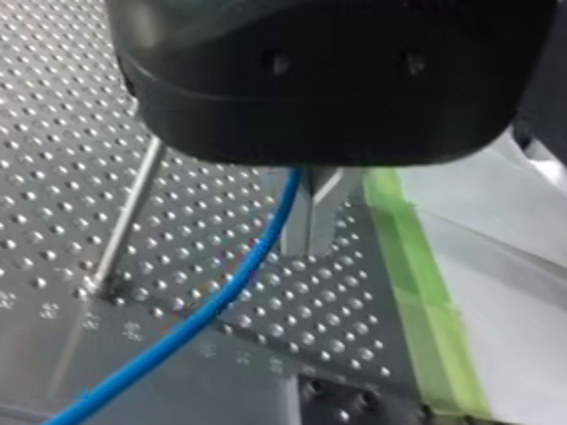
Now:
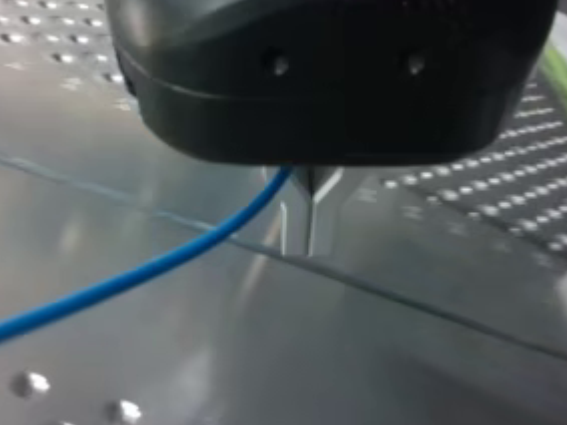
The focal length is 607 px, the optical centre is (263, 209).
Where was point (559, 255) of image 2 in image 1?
[294, 356]
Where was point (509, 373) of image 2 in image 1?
out of view
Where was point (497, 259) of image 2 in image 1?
[238, 375]
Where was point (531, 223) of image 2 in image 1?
[282, 328]
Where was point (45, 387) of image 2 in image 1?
out of view
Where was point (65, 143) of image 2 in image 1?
out of view
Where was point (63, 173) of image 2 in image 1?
out of view
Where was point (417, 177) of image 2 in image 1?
[186, 299]
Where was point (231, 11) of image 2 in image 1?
moved
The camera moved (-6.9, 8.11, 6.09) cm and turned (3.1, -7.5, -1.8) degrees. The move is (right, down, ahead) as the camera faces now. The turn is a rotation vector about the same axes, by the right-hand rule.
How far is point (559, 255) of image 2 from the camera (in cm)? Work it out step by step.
In image 1: (294, 356)
Lens distortion: small
Corrected for the turn = (294, 356) rotated by (-3.1, 7.5, 1.8) degrees = (370, 396)
Parallax in x = 370 − 559 = -189 px
Pixels from centre = 370 − 263 = 107 px
Depth = (focal length × move right − pixels from centre × move ahead) / parallax = (607 × (-6.9) − 107 × 6.09) / (-189) = (-4188.3 − 651.63) / (-189) = -4839.93 / (-189) = 25.6 cm
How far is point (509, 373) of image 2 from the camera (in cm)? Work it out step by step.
In image 1: out of view, so can't triangulate
Depth by eye ≈ 19.1 cm
